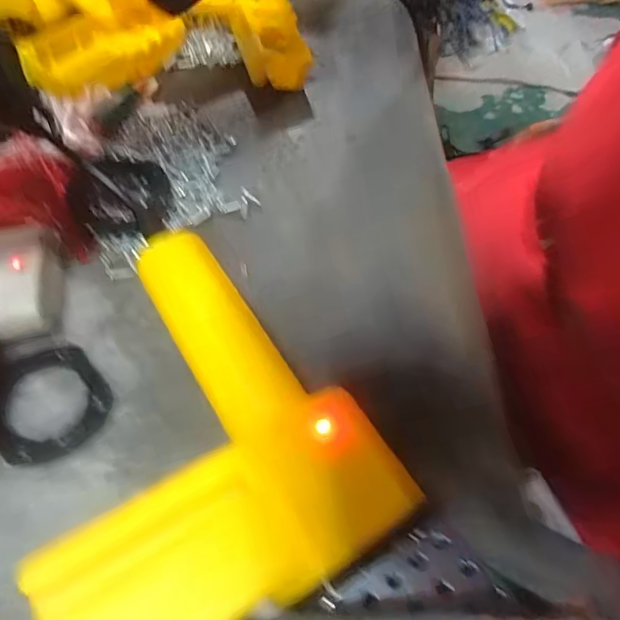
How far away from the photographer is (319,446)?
15.6cm

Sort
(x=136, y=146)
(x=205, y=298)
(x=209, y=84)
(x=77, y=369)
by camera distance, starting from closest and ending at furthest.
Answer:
1. (x=205, y=298)
2. (x=77, y=369)
3. (x=136, y=146)
4. (x=209, y=84)

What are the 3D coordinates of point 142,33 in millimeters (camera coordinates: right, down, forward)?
(-133, -219, 373)

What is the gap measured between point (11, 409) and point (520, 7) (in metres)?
2.445

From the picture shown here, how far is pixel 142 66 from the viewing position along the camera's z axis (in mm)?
357

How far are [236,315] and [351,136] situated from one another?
0.666ft

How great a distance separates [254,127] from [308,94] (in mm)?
57

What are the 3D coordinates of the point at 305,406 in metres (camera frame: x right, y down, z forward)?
(-0.002, 0.033, 0.163)

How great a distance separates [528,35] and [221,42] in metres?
1.995

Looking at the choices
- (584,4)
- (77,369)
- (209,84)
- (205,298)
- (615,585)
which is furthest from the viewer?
(584,4)

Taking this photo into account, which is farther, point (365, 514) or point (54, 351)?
point (54, 351)

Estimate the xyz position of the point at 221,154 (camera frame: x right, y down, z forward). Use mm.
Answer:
(-60, -106, 322)

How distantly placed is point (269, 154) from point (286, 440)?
0.752 ft

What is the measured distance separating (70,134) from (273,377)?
226 millimetres

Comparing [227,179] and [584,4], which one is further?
[584,4]

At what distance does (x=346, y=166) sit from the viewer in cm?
32.8

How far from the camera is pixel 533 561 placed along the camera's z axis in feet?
0.502

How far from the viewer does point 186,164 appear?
0.302 meters

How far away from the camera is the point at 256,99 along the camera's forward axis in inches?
14.09

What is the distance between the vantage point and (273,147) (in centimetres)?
33.1

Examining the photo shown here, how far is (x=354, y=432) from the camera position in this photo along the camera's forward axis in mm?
161

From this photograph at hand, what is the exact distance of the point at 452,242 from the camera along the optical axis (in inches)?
11.64
